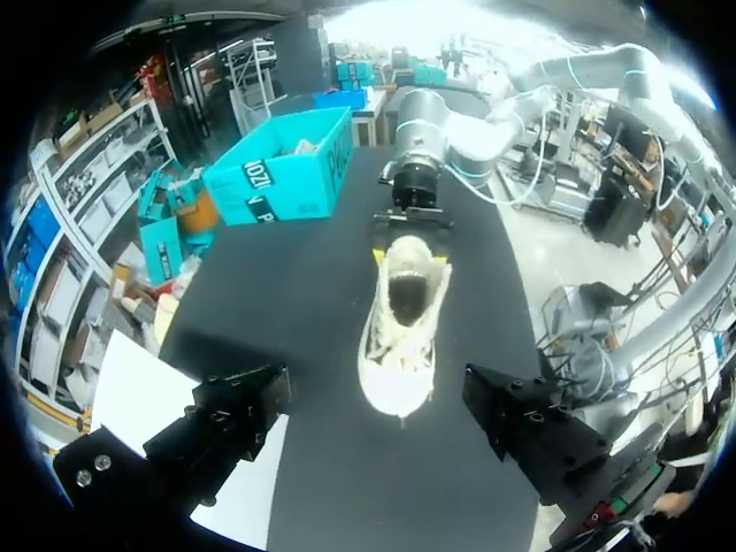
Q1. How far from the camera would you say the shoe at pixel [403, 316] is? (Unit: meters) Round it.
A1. Estimated at 0.29 m.

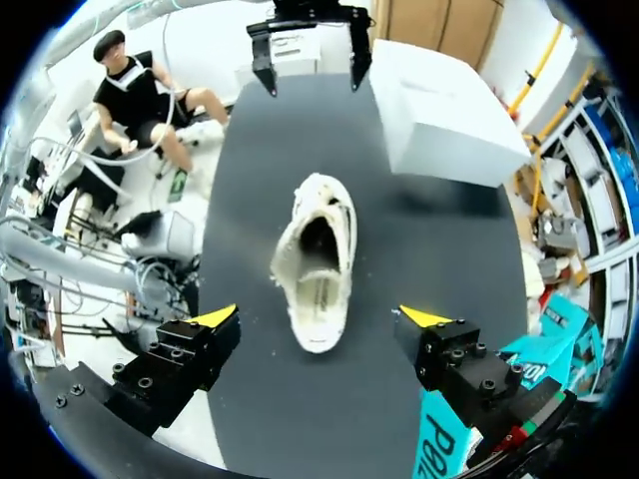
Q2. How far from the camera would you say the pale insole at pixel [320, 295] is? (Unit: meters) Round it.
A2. Estimated at 0.30 m.

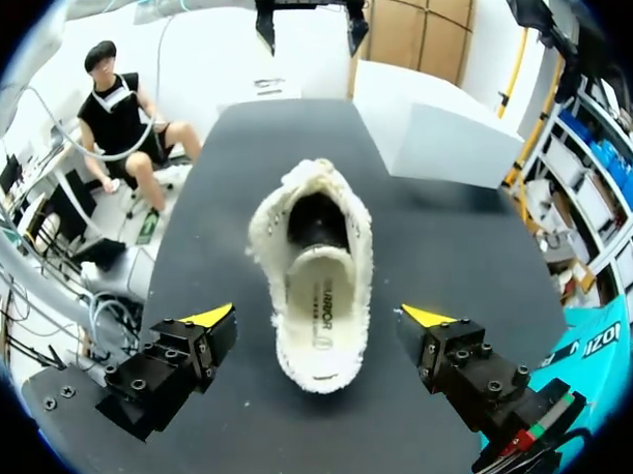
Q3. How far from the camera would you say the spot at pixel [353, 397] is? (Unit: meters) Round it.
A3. Estimated at 0.16 m.

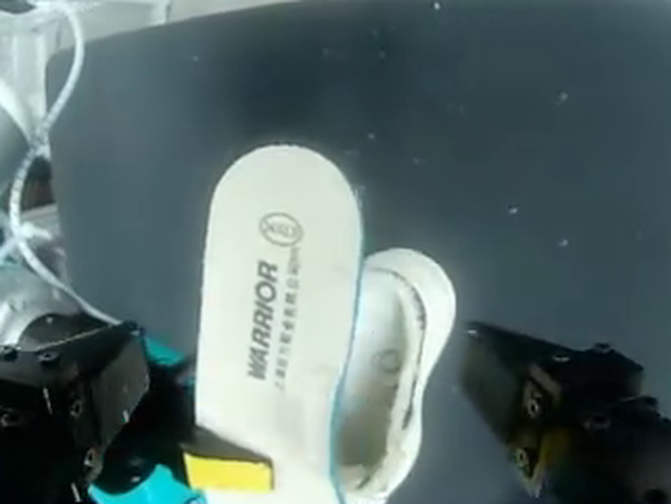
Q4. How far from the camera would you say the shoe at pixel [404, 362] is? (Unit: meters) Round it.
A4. Estimated at 0.28 m.

